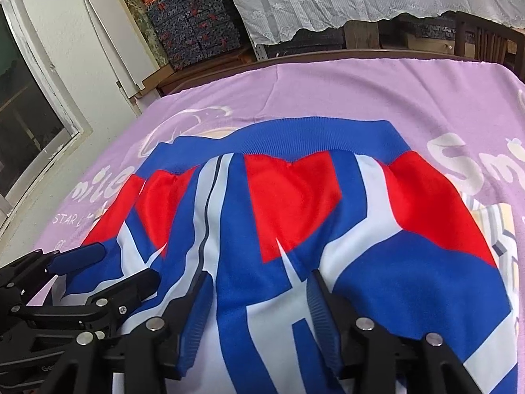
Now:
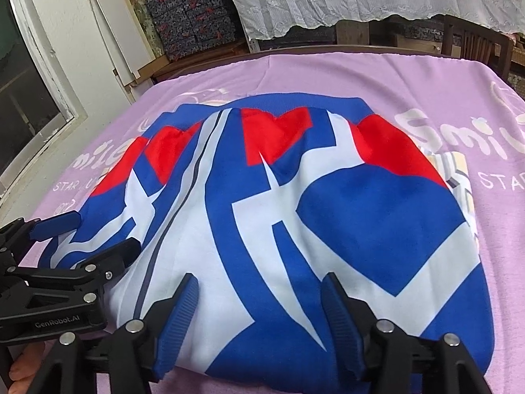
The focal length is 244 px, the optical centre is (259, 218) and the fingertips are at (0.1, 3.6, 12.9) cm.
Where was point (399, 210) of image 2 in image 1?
[445, 307]
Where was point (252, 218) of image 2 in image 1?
[268, 321]
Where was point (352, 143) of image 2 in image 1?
[386, 195]
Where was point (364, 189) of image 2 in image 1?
[403, 270]
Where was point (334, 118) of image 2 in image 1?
[364, 163]
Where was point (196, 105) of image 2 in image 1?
[194, 139]
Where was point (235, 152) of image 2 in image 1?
[243, 225]
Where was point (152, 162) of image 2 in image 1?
[145, 218]
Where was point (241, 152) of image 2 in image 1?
[250, 225]
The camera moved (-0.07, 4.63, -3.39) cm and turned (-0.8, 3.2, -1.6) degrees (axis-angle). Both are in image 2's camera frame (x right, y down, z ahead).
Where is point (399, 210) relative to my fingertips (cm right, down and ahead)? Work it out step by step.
In image 1: (445, 307)
Lens distortion: too large to triangulate
Depth by eye ~ 12.0 cm
Right of the camera ~ 7.8 cm
Down from the camera ~ -0.5 cm
Offset = (right, down, depth) - fingertips = (7.8, -0.5, 12.0) - (0.1, 3.6, 12.9) = (7.7, -4.1, -0.9) cm
Between the fingers? no
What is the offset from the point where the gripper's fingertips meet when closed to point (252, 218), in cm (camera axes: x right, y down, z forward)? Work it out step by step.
In image 1: (268, 321)
Lens distortion: small
With the camera's turn undone = (268, 321) rotated by (0.8, -3.2, 1.6) degrees = (252, 317)
Shift in y = 317 - 218 = 99 px
Pixels from centre = 317 - 218 = 99 px
Depth = (focal length * move down - pixels from centre * move ahead) / shift = (244 * 4.63 - 99 * (-3.39)) / 99 = (1129.72 - (-335.61)) / 99 = 1465.33 / 99 = 14.8 cm
Right of the camera = (x - centre x) * depth / focal length = (252 - 259) * 14.8 / 244 = -0.4 cm
Down from the camera = (y - centre y) * depth / focal length = (218 - 218) * 14.8 / 244 = 0.0 cm
Offset = (right, down, depth) - fingertips = (-0.4, 0.0, 14.8) - (0.1, 3.6, 12.9) = (-0.5, -3.6, 1.9) cm
Between the fingers? no
